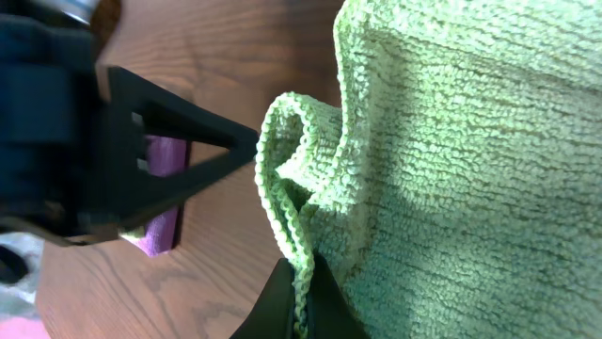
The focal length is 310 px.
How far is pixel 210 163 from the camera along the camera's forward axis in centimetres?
14.9

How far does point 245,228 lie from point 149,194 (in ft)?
0.423

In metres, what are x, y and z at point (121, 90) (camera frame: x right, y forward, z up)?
(-0.075, 0.128, 0.033)

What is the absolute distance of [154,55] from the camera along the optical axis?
0.393m

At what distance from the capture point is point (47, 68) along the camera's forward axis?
0.098 m

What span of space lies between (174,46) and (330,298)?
1.216 feet

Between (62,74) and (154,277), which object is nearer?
(62,74)

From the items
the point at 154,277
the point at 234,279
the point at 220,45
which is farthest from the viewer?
the point at 154,277

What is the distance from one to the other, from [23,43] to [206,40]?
0.782ft

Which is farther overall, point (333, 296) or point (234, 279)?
point (234, 279)

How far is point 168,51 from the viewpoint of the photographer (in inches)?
14.52

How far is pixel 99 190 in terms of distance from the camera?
4.54 inches

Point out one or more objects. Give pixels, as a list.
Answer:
- cloth [451, 141]

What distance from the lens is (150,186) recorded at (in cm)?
12.7

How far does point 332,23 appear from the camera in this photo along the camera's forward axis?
21.2 centimetres

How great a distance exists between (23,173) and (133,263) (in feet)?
1.065

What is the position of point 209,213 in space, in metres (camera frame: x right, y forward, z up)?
(-0.082, 0.281, -0.042)

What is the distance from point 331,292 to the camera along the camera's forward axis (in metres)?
0.073
